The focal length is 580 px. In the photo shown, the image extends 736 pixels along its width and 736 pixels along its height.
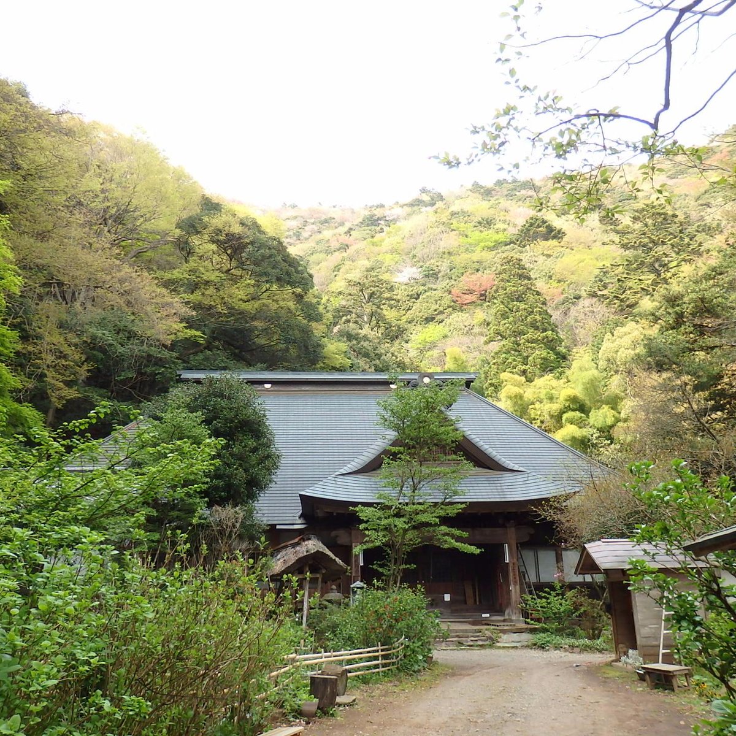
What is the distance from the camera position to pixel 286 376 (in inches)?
744

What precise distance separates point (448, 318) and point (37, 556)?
127ft

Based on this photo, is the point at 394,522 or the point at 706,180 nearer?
the point at 706,180

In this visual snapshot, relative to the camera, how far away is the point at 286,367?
23.5 m

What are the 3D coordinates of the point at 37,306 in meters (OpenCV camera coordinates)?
(-8.45, -1.58, 14.88)

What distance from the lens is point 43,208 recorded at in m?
14.2

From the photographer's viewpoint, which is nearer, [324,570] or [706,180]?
[706,180]

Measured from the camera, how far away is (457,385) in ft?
37.2

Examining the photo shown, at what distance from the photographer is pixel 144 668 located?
3.30m

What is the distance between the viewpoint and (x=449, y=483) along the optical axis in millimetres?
10844

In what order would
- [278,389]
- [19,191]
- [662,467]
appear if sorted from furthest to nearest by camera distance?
[278,389] → [19,191] → [662,467]

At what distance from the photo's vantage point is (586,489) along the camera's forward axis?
1187 centimetres

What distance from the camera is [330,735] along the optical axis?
524 centimetres

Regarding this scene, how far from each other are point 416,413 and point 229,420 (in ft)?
12.1

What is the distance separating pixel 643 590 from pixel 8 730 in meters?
3.12

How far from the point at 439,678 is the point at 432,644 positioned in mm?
1175

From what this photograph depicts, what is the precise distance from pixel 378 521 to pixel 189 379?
403 inches

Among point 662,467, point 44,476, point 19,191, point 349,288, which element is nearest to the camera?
point 44,476

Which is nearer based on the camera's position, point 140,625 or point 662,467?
point 140,625

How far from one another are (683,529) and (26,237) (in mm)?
14866

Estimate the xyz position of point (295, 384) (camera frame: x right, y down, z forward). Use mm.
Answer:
(-2384, 553, 19094)

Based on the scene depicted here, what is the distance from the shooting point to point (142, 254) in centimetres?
2202

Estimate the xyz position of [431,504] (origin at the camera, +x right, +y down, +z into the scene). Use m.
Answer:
(1.26, 2.70, 11.52)
